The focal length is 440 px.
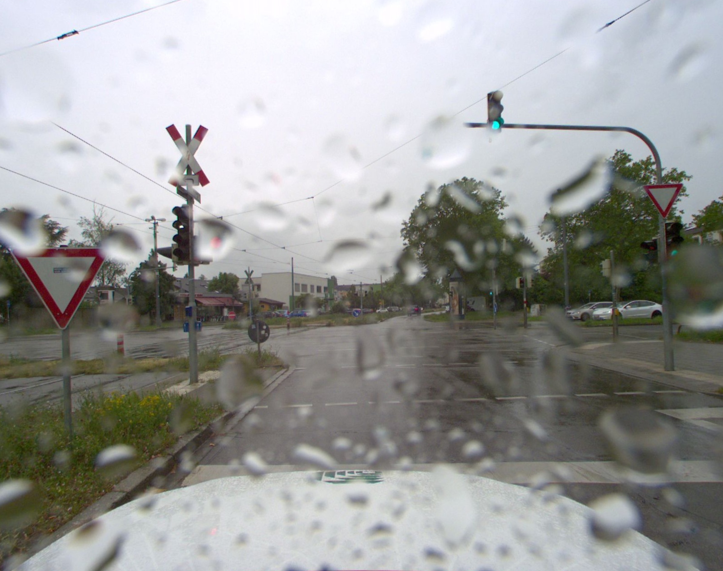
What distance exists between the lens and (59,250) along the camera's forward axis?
3895 mm

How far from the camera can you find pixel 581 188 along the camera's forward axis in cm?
1042

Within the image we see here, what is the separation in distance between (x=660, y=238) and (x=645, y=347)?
31.5 metres

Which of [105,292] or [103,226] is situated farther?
[103,226]

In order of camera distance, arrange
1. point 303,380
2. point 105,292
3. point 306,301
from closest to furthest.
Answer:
point 303,380 → point 105,292 → point 306,301

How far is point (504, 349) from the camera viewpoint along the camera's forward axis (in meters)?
14.7

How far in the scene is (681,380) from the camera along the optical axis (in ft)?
28.0

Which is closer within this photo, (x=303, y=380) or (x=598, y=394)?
(x=598, y=394)

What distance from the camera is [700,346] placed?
13.3 meters

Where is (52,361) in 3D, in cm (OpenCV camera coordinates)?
(-955, 232, 1302)

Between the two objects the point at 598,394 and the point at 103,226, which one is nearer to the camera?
the point at 598,394

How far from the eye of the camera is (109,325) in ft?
133

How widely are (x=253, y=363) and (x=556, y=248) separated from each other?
37824 millimetres

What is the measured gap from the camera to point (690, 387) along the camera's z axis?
26.2ft

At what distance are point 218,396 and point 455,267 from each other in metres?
44.9

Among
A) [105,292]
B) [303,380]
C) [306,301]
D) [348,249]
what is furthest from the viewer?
[306,301]

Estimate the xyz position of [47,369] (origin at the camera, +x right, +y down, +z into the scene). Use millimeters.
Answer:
(-8231, 2168, 11030)

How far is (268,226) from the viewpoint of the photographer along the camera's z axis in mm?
9414

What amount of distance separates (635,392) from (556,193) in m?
4.96

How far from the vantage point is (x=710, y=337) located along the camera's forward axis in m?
14.8

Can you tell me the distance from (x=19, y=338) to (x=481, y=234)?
42.7 metres

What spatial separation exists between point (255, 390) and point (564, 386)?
5597mm

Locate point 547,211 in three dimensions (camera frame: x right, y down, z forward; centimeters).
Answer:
(1752, -691, 4298)
